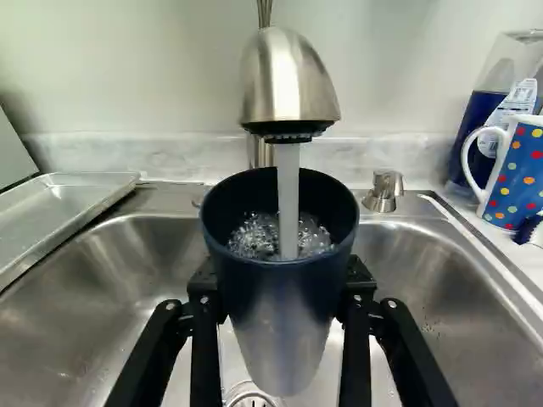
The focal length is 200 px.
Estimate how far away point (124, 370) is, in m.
0.087
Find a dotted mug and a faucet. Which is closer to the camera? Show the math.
Dotted mug: pixel (512, 195), depth ≈ 26.7 cm
Faucet: pixel (379, 199), depth ≈ 33.3 cm
Compare the depths: 26.7 < 33.3
Answer: dotted mug
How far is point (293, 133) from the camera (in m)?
0.093
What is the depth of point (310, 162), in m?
0.400
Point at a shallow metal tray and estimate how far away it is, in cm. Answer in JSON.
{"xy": [49, 207], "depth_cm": 35.9}
